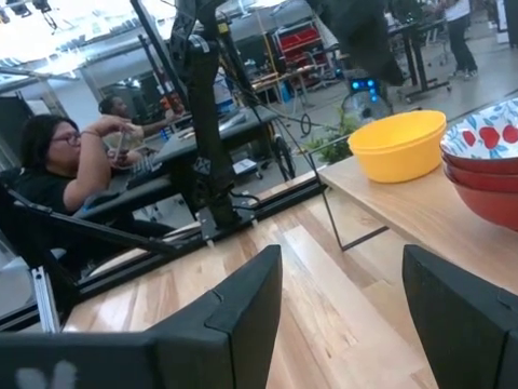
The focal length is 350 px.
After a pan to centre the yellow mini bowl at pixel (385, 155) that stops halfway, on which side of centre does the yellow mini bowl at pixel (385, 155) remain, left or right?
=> right
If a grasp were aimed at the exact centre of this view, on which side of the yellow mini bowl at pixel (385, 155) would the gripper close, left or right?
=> left
